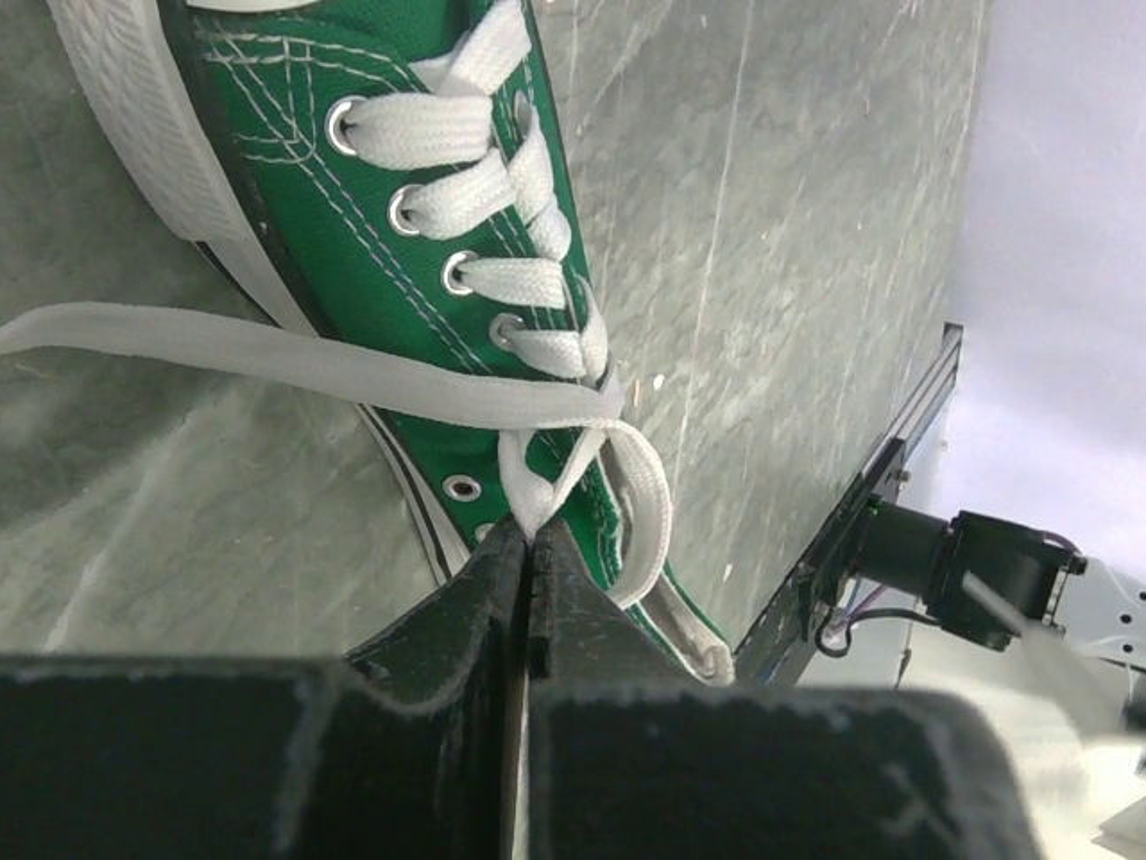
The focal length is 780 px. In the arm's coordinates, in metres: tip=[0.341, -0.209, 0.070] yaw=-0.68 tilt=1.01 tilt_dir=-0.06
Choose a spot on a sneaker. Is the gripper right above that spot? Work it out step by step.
Sneaker: pixel (330, 126)
Going straight down, the gripper lands at: (413, 478)
Error right in the picture ≈ -0.021 m
Error up in the picture ≈ 0.072 m
Picture right, in the arm's axes = (cos(yaw), sin(yaw)) = (cos(-0.68), sin(-0.68)) = (0.778, -0.629)
Picture up, in the arm's axes = (-sin(yaw), cos(yaw)) = (0.629, 0.778)
Move = error right · picture right + error up · picture up = -0.021 · (0.778, -0.629) + 0.072 · (0.629, 0.778) = (0.029, 0.069) m
New position = tip + move = (0.341, -0.209) + (0.029, 0.069) = (0.370, -0.140) m
Length of the move = √(0.029² + 0.069²) = 0.075 m
Lined up (within 0.02 m)? 0.075 ≥ 0.02, so no
